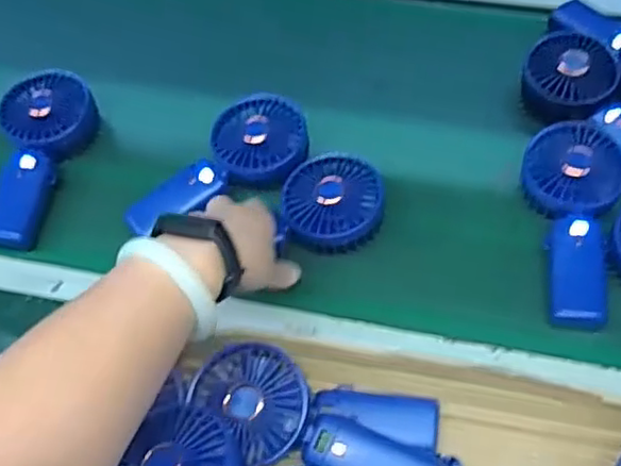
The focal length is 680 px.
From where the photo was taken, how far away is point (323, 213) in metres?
0.58

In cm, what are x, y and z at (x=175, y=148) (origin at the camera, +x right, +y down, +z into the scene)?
(-19.9, -12.4, 103.0)

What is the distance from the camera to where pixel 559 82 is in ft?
2.07

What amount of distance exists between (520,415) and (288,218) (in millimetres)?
245

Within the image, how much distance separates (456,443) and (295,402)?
0.12m

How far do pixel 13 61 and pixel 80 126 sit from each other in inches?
14.29

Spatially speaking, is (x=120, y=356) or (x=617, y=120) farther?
(x=617, y=120)

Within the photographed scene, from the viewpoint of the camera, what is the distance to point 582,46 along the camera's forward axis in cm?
62.2

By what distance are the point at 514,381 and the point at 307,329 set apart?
6.73 inches

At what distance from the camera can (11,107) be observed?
26.39 inches

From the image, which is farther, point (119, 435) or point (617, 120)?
point (617, 120)

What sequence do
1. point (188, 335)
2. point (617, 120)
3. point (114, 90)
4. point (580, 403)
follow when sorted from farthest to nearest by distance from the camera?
1. point (114, 90)
2. point (617, 120)
3. point (580, 403)
4. point (188, 335)

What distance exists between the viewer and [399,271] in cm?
57.3

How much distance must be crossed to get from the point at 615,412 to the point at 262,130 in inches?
14.76

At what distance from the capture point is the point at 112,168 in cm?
70.8

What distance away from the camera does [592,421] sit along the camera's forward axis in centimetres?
45.4

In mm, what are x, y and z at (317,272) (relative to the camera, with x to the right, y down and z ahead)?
(6, 34, 576)

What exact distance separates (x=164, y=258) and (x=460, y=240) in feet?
0.88

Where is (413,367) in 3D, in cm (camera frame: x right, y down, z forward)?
(7.6, 10.0, 49.2)

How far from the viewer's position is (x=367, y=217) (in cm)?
57.3

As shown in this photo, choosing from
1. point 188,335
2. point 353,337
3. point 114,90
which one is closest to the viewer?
point 188,335

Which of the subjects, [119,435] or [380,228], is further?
[380,228]

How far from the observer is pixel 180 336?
401mm
